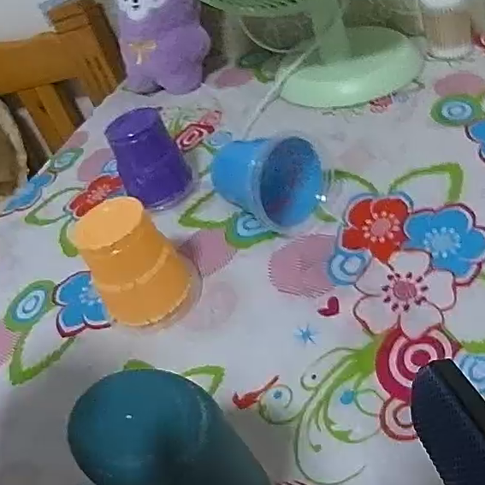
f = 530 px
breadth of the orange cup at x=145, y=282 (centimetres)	6.0
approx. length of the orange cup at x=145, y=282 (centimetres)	9.3
